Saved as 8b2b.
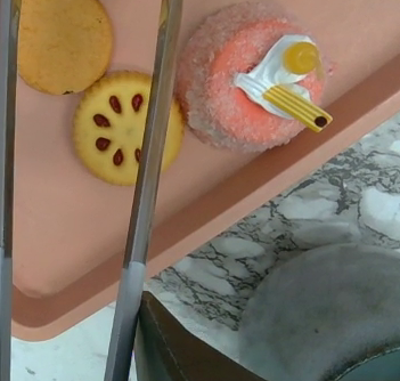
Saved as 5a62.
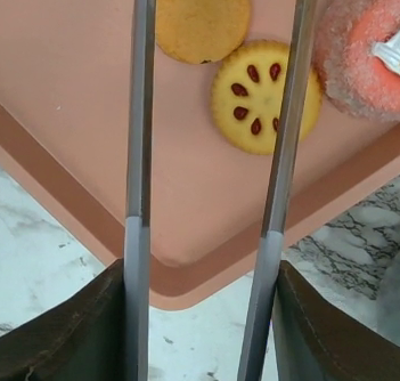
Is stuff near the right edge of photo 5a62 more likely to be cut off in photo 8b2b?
No
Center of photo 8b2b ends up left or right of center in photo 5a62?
Right
